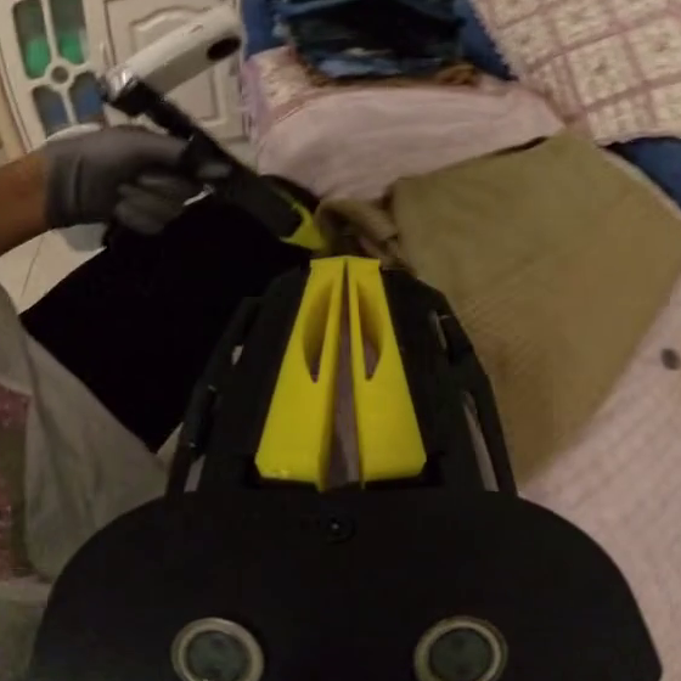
> Say how far the point at x=592, y=249 is from the point at x=431, y=49. Measure in inches.
23.0 in
> Please tell me whether the point at x=287, y=451 or the point at x=431, y=49 is farther from the camera.
The point at x=431, y=49
> Guess how far the point at x=90, y=265 is from the lens. Measure in inches.
11.3 in
> Say which is nearer to the lens: the point at x=601, y=465 or the point at x=563, y=229.
The point at x=601, y=465
> Which is nearer in depth, the point at x=259, y=406 or the point at x=592, y=249?
The point at x=259, y=406
> For the log: distance between the point at x=563, y=229 and the point at x=90, y=265, in inches?
17.5 in
